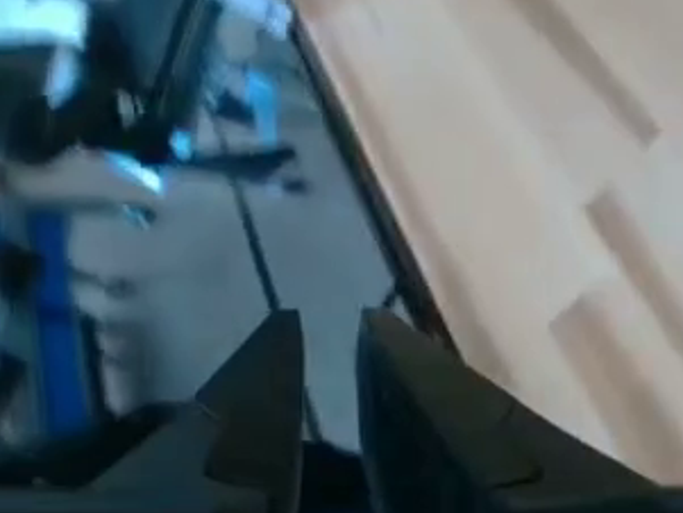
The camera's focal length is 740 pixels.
Of the surface at (418, 57) and the surface at (110, 307), the more distant from the viewpoint is the surface at (110, 307).
The surface at (280, 350) and the surface at (316, 287) differ in depth, and the closer of them is the surface at (280, 350).
Looking at the surface at (457, 44) and the surface at (55, 271), the one further back is the surface at (55, 271).
The distance between the lens and the surface at (144, 234) is 3.3 m.
Between the surface at (110, 307) and the surface at (316, 287), the distance is 1.7 m.
